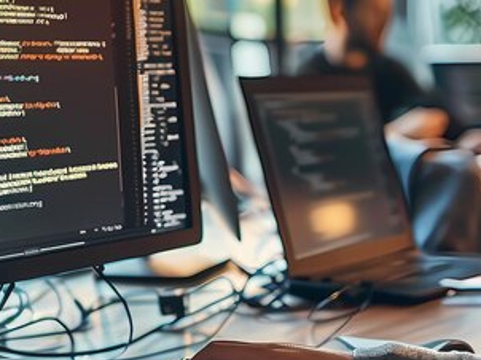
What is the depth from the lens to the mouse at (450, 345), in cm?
131.7
